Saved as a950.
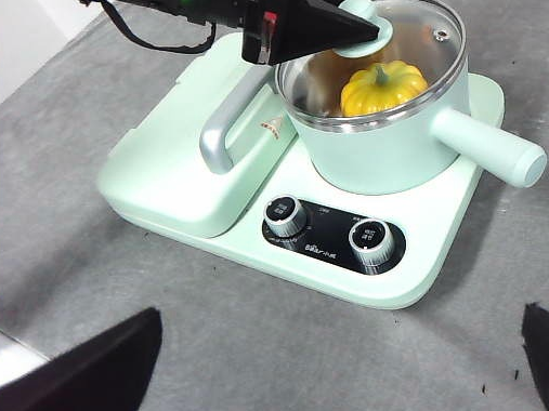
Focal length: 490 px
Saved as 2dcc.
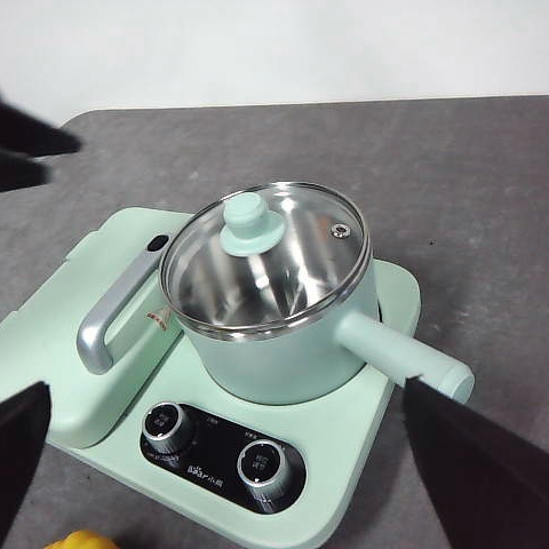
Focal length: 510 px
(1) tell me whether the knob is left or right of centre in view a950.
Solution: right
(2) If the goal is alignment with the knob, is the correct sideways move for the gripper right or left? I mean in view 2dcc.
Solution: left
